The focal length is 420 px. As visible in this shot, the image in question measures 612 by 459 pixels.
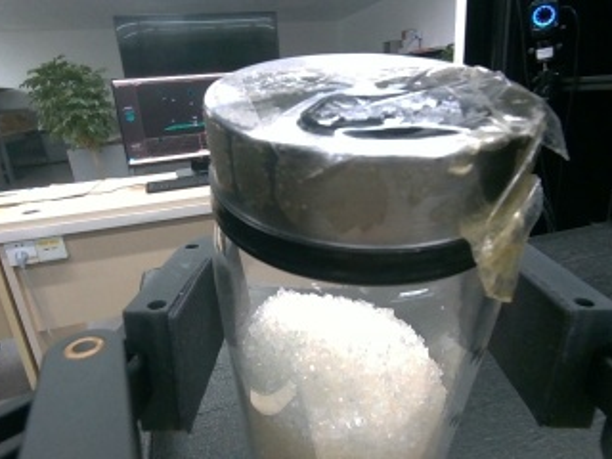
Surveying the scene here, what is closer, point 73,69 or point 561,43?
point 561,43

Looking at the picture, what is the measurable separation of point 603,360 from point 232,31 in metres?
3.895

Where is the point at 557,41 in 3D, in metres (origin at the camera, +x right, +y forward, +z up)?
(0.642, 1.039, 0.481)

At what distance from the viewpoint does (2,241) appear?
1.284 m

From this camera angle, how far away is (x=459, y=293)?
0.068 m

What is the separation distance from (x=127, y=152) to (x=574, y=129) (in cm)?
157.0

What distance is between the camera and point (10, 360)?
181.2cm

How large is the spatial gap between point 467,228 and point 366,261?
0.016 metres

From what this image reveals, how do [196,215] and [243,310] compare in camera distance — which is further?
[196,215]

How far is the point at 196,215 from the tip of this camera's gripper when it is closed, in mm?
1344

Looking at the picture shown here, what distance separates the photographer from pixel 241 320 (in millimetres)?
78

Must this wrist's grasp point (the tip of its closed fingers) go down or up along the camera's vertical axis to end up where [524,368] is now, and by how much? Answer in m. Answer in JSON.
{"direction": "down", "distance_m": 0.020}

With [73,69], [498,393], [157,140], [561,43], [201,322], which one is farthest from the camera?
[73,69]

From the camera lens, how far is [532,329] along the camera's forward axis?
79 mm

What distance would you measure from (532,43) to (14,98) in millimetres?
4262

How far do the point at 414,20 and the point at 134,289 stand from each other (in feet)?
14.239

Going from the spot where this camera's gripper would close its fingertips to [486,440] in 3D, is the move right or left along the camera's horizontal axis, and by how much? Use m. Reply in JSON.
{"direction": "right", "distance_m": 0.063}

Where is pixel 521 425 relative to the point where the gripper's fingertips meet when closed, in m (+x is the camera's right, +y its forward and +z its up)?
(0.080, 0.062, -0.077)

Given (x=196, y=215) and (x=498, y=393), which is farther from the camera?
(x=196, y=215)

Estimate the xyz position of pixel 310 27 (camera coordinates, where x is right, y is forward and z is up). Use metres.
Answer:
(0.053, 4.504, 2.188)

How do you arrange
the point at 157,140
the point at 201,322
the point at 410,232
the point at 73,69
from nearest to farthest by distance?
the point at 410,232 < the point at 201,322 < the point at 157,140 < the point at 73,69

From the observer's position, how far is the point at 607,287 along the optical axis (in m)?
0.279

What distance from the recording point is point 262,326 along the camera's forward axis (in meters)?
0.074

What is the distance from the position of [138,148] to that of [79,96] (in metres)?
2.105

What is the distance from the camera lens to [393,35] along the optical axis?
4604mm

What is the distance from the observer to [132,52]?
11.531 ft

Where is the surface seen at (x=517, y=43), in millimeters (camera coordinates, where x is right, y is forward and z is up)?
(564, 1089, 498)
